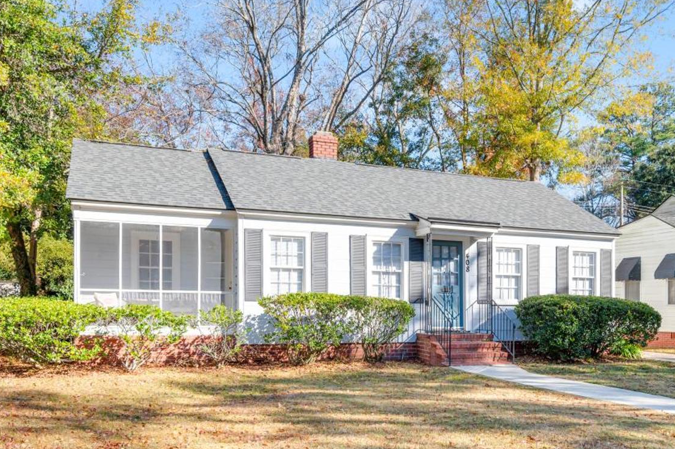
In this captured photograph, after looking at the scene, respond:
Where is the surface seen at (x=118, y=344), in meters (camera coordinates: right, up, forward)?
(-4.07, -2.31, 13.08)

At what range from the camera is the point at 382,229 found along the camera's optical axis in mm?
15349

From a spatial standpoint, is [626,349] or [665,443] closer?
[665,443]

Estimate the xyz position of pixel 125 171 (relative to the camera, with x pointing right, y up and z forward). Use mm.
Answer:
(-4548, 1094, 15605)

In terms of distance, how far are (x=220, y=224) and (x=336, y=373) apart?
4510 millimetres

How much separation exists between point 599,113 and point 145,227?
16.8m

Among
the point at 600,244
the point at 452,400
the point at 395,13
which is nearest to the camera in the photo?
the point at 452,400

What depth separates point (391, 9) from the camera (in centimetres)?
2885

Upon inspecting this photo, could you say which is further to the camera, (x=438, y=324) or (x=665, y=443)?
(x=438, y=324)

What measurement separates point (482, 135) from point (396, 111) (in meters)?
5.29

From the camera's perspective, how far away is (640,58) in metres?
23.5

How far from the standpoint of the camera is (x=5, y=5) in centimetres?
1663

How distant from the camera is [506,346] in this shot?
15170 millimetres

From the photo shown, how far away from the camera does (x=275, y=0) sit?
2778 cm

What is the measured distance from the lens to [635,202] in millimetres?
36053

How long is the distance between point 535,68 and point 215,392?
1840 cm

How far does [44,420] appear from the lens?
7.91m

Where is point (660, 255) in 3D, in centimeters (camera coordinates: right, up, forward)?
(1041, -94, 2000)

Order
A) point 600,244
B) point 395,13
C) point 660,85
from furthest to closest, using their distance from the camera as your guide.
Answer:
point 395,13 → point 660,85 → point 600,244

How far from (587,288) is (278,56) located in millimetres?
17011

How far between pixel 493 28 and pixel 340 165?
1165 centimetres

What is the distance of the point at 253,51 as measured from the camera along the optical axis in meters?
28.7

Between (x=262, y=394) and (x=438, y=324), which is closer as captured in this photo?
(x=262, y=394)
